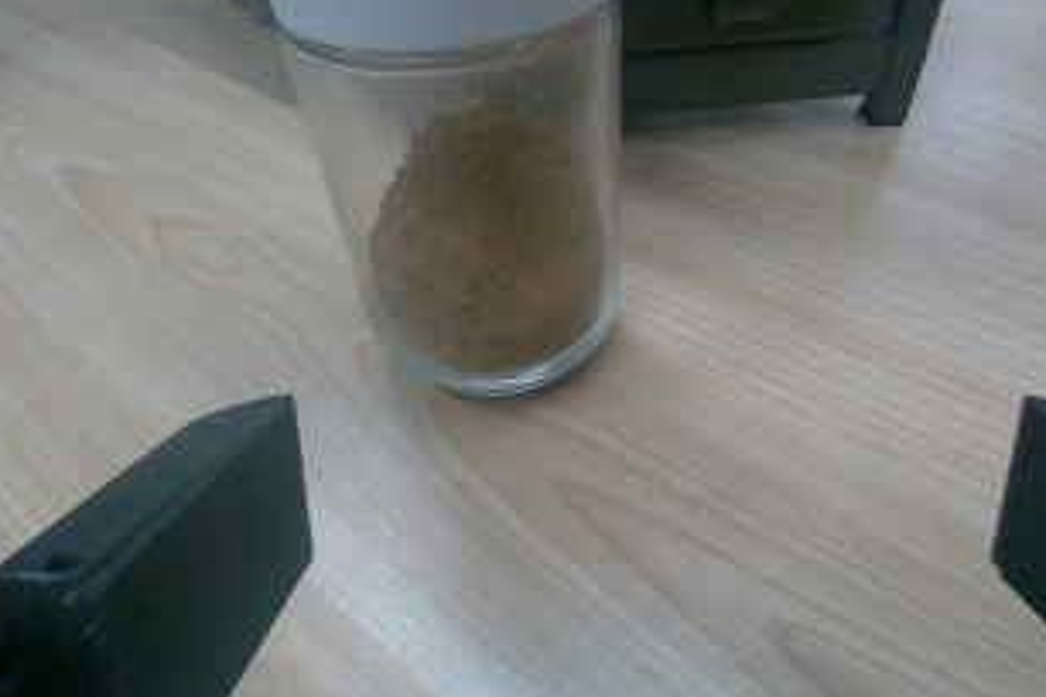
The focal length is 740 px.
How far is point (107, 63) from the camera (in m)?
0.303
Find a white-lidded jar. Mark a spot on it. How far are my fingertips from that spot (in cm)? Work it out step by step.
Where the fingertips would meet: pixel (641, 429), depth: about 11.2 cm
White-lidded jar: pixel (449, 56), depth: about 10.5 cm
Forward = object depth - fingertip depth = 10.5 - 11.2 = -0.7 cm
Right of the fingertips: about -2.8 cm
Down from the fingertips: about -5.3 cm
Straight-line distance = sqrt(forward^2 + right^2 + down^2) = sqrt((-0.7)^2 + (-2.8)^2 + (-5.3)^2) = 6.0 cm
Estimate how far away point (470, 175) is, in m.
0.119
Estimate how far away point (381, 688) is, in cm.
11.9
